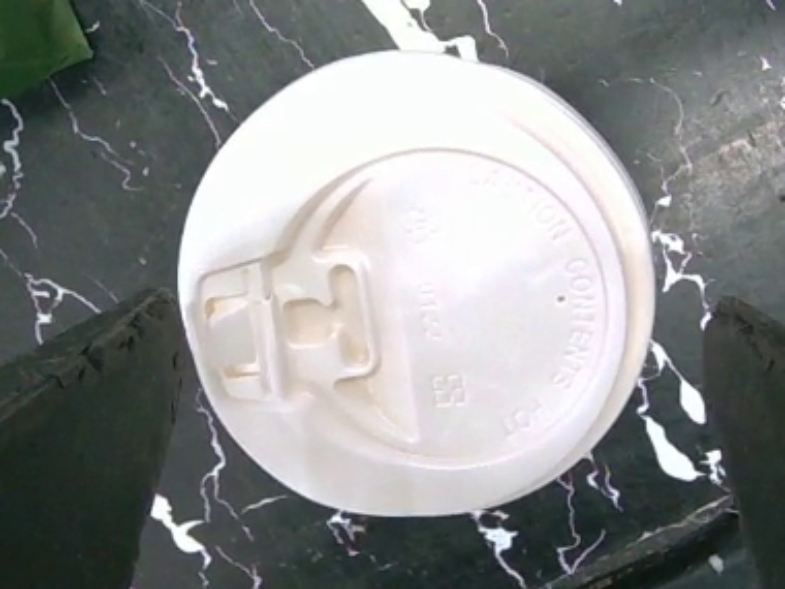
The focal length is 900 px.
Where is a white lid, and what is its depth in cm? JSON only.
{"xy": [418, 259], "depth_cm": 15.7}
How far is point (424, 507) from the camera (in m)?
0.16
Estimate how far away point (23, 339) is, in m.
0.30
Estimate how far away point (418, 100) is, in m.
0.16
